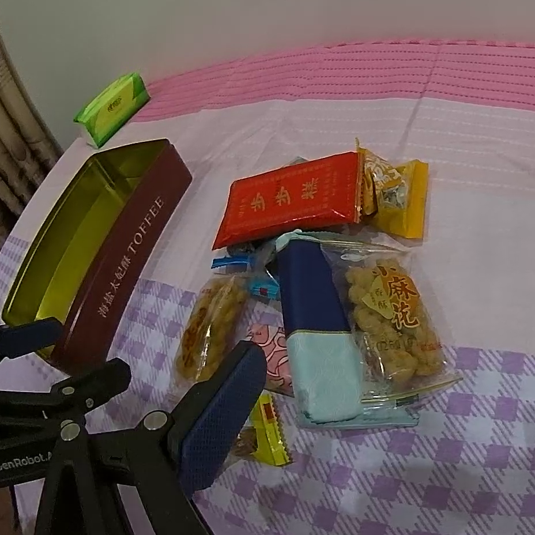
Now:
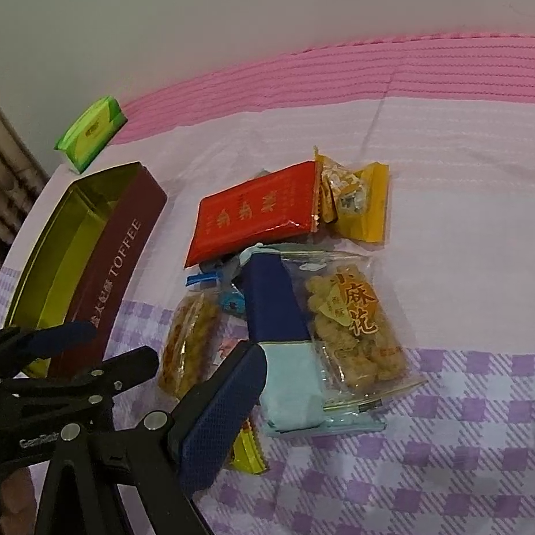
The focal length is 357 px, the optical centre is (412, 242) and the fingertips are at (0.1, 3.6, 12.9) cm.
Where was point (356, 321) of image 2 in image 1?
[398, 315]
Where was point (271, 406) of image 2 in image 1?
[308, 397]
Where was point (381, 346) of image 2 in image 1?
[421, 341]
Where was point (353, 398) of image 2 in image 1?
[391, 392]
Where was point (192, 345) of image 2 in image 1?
[217, 329]
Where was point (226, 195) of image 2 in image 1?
[261, 179]
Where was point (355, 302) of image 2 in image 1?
[397, 295]
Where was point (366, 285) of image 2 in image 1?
[408, 279]
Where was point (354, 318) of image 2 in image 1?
[397, 311]
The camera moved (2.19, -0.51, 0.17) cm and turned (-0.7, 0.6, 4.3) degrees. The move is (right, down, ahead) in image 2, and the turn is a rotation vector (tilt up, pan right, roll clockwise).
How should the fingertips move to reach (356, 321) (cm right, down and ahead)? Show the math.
In image 1: (398, 315)
Lens distortion: small
Corrected for the turn = (398, 315) rotated by (0.7, -0.6, -4.3) degrees = (400, 311)
Shift in x = 400 - 356 = 44 px
Pixels from centre = 400 - 412 = -12 px
Depth = (focal length × move right - pixels from centre × move ahead) / shift = (357 × 2.19 - (-12) × 0.17) / 44 = (781.83 - (-2.04)) / 44 = 783.87 / 44 = 17.8 cm
Right of the camera ≈ -2.8 cm
Down from the camera ≈ 4.1 cm
From the fingertips = (right, down, depth) - fingertips = (-2.8, 4.1, 17.8) - (0.1, 3.6, 12.9) = (-2.9, 0.5, 4.9) cm
Between the fingers? no
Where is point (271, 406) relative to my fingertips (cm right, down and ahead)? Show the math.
In image 1: (308, 397)
Lens distortion: too large to triangulate
Depth ≈ 14.7 cm
Right of the camera ≈ -6.7 cm
Down from the camera ≈ 7.8 cm
From the fingertips = (right, down, depth) - fingertips = (-6.7, 7.8, 14.7) - (0.1, 3.6, 12.9) = (-6.8, 4.2, 1.8) cm
Between the fingers? no
